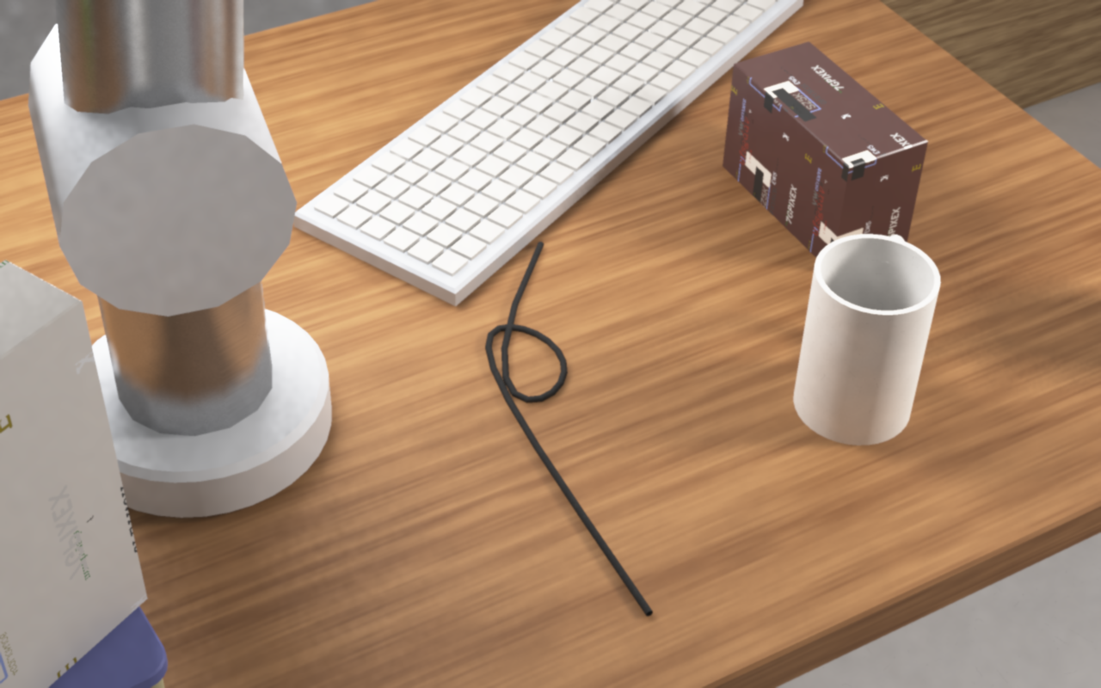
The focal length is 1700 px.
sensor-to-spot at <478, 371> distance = 993 mm
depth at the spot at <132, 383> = 886 mm
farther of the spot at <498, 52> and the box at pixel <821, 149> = the spot at <498, 52>
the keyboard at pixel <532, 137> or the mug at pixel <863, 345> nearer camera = the mug
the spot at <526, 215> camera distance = 1080 mm
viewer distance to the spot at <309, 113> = 1183 mm
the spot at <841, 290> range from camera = 959 mm
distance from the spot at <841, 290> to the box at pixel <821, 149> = 114 mm
